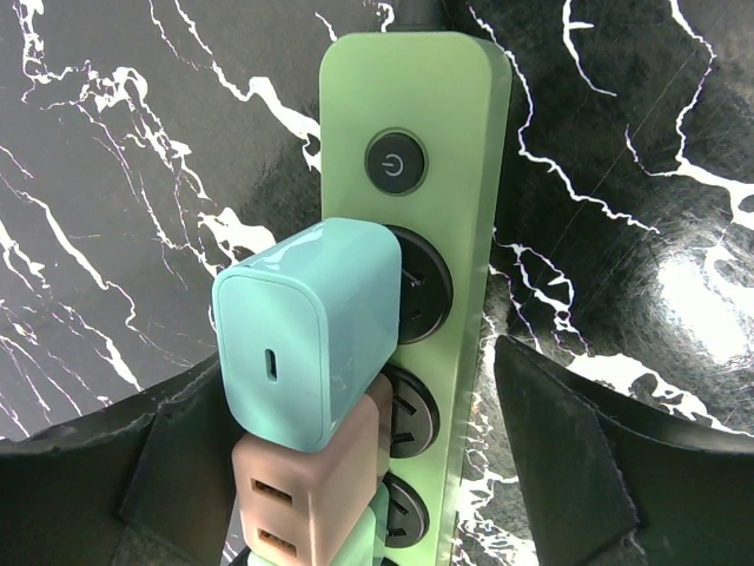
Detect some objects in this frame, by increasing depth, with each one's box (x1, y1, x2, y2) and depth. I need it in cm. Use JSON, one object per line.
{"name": "light teal plug adapter", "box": [213, 218, 401, 453], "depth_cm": 9.1}
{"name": "pink plug adapter", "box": [232, 375, 392, 566], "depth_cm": 10.9}
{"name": "green power strip", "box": [320, 32, 512, 566], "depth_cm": 11.0}

